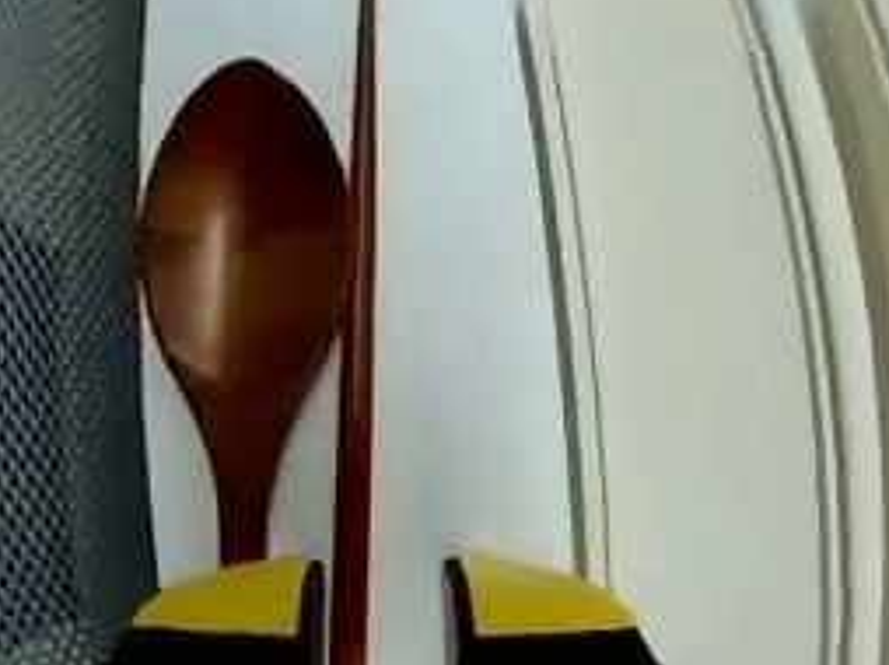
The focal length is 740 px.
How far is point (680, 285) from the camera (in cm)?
13.4
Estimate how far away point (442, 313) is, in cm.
13.8
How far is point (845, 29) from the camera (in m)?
0.14
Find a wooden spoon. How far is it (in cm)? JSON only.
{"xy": [246, 215], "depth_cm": 13.1}
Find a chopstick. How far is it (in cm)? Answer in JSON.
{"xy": [355, 372], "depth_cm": 13.5}
